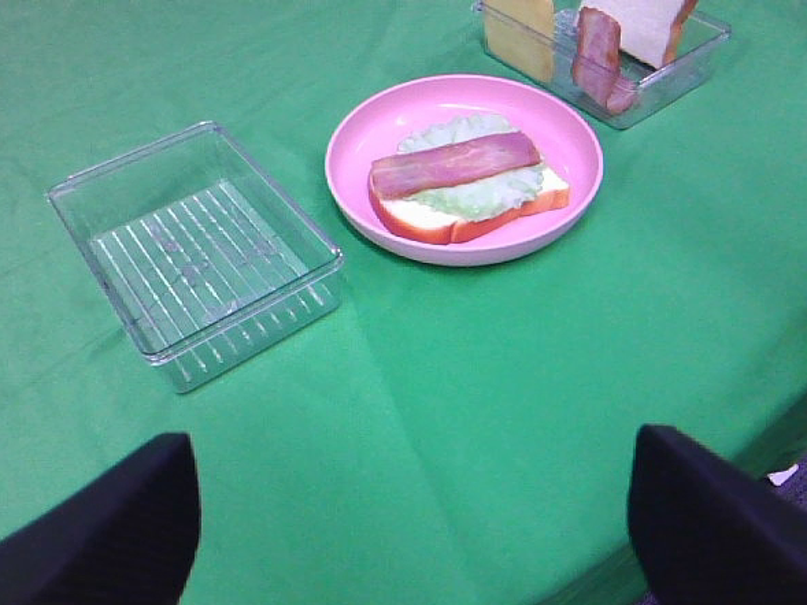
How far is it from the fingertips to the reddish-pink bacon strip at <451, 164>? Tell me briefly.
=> About 16.3 in.
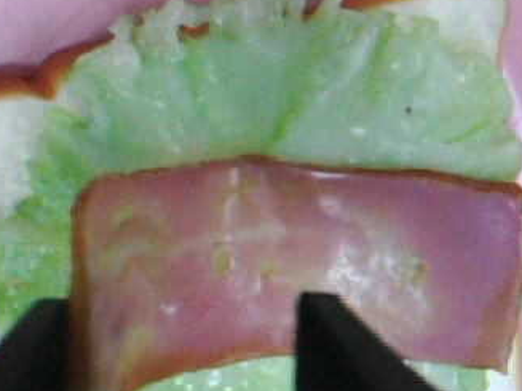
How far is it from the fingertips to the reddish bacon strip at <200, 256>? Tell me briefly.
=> About 0.8 in.
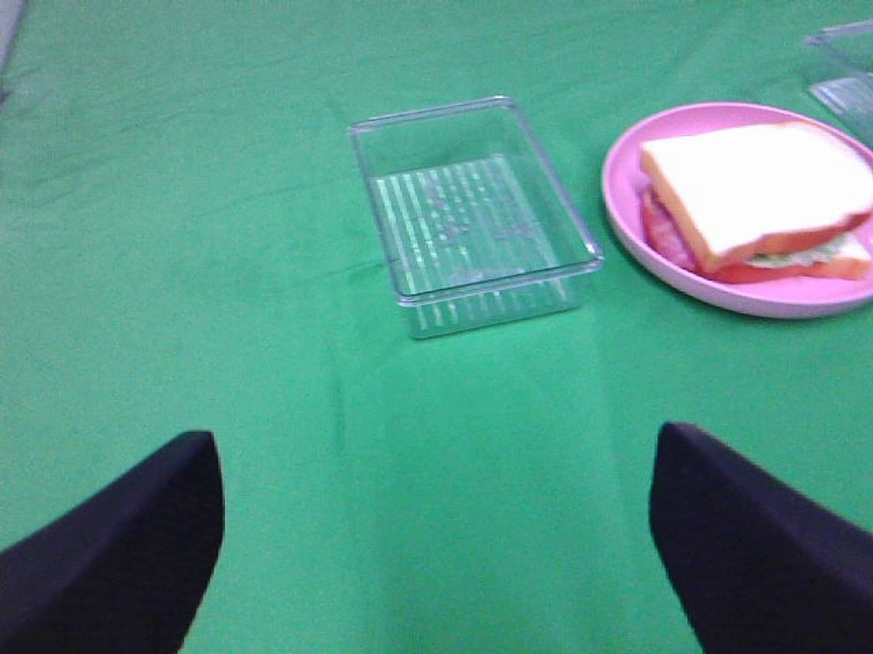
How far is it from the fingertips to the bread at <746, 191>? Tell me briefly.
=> About 15.9 in.
